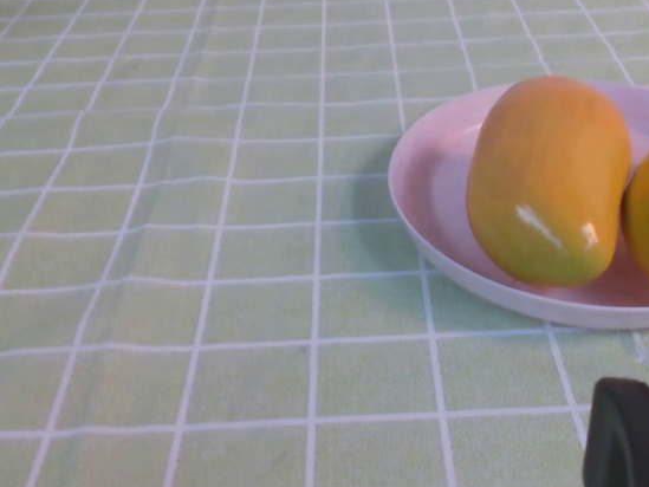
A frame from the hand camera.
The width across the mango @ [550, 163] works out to 6.3 centimeters.
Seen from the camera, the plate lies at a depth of 37.5 centimeters.
